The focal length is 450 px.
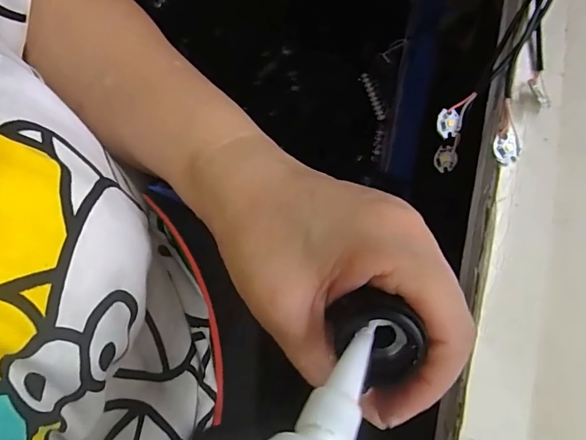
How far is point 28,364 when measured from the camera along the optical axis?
145 mm

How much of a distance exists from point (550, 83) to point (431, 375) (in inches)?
6.58

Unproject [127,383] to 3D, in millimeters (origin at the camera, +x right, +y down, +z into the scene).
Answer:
(-77, 76, 207)

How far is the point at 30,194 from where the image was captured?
14.7 centimetres

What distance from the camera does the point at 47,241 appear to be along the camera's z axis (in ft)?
0.491

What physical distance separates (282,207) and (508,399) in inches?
5.15

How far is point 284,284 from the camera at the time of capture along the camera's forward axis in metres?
0.148

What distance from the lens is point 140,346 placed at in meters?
0.218

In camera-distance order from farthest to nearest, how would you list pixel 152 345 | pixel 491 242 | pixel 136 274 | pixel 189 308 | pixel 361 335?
pixel 189 308 > pixel 152 345 > pixel 491 242 > pixel 136 274 > pixel 361 335

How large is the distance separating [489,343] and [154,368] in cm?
15.8

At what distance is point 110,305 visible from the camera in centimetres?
16.5

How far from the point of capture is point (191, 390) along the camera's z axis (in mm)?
236

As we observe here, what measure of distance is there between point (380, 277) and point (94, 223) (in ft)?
0.338

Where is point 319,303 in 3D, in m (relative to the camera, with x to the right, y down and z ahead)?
(0.009, 0.028, 0.152)

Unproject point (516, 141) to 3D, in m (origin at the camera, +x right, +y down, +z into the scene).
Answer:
(0.107, -0.037, 0.213)

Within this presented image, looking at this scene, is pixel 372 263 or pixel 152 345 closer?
pixel 372 263

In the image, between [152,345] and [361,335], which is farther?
[152,345]

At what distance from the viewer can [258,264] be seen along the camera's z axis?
15.0cm

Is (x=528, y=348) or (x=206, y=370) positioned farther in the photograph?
(x=206, y=370)

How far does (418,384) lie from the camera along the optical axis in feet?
0.470

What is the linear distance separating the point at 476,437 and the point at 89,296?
0.162 m

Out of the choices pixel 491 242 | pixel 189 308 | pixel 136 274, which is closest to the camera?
pixel 136 274
